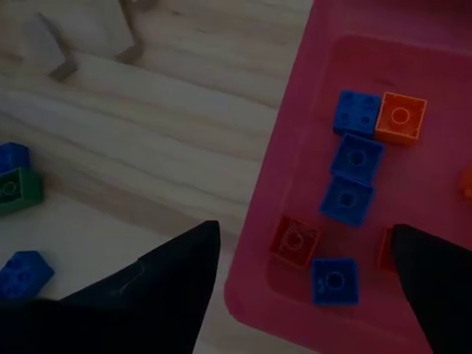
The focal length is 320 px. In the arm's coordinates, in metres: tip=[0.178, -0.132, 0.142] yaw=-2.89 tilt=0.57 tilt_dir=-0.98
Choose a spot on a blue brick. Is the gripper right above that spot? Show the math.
Blue brick: at (333, 271)
Spot straight below the gripper: (332, 234)
Gap right in the picture ≈ 0.001 m
Gap up in the picture ≈ -0.027 m
Picture right, in the arm's axes = (cos(yaw), sin(yaw)) = (cos(-2.89), sin(-2.89)) = (-0.969, -0.249)
Picture up, in the arm's axes = (-sin(yaw), cos(yaw)) = (0.249, -0.969)
Move = gap right * picture right + gap up * picture up = 0.001 * (-0.969, -0.249) + (-0.027) * (0.249, -0.969) = (-0.008, 0.026) m
Goal = tip + move = (0.178, -0.132) + (-0.008, 0.026) = (0.170, -0.106) m
Distance to move = sqrt((-0.008)^2 + 0.026^2) = 0.027 m
Lined up (within 0.02 m)? 0.027 >= 0.02, so no
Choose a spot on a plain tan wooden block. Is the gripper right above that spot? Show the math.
Plain tan wooden block: at (50, 55)
Spot straight below the gripper: (332, 234)
Gap right in the picture ≈ -0.281 m
Gap up in the picture ≈ 0.181 m
Picture right, in the arm's axes = (cos(yaw), sin(yaw)) = (cos(-2.89), sin(-2.89)) = (-0.969, -0.249)
Picture up, in the arm's axes = (-sin(yaw), cos(yaw)) = (0.249, -0.969)
Move = gap right * picture right + gap up * picture up = -0.281 * (-0.969, -0.249) + 0.181 * (0.249, -0.969) = (0.317, -0.105) m
Goal = tip + move = (0.178, -0.132) + (0.317, -0.105) = (0.495, -0.237) m
Distance to move = sqrt(0.317^2 + (-0.105)^2) = 0.334 m
Lined up (within 0.02 m)? 0.334 >= 0.02, so no
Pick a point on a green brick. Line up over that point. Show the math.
Green brick: at (6, 193)
Spot straight below the gripper: (332, 234)
Gap right in the picture ≈ -0.298 m
Gap up in the picture ≈ 0.036 m
Picture right, in the arm's axes = (cos(yaw), sin(yaw)) = (cos(-2.89), sin(-2.89)) = (-0.969, -0.249)
Picture up, in the arm's axes = (-sin(yaw), cos(yaw)) = (0.249, -0.969)
Move = gap right * picture right + gap up * picture up = -0.298 * (-0.969, -0.249) + 0.036 * (0.249, -0.969) = (0.298, 0.039) m
Goal = tip + move = (0.178, -0.132) + (0.298, 0.039) = (0.476, -0.093) m
Distance to move = sqrt(0.298^2 + 0.039^2) = 0.301 m
Already lined up (within 0.02 m)? 0.301 >= 0.02, so no
